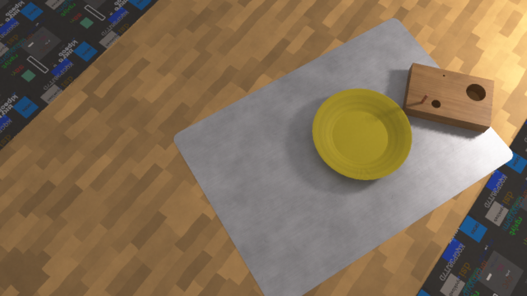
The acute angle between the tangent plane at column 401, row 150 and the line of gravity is 60°.
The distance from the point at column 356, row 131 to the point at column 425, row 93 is 159 mm.
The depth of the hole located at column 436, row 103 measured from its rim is 17 mm.
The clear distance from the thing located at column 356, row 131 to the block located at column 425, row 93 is 6 mm.
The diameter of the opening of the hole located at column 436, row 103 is 19 mm.
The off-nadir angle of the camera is 21°.
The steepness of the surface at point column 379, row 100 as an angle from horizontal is 30°.
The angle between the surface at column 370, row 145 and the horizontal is 0°.
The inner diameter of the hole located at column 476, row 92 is 40 mm.
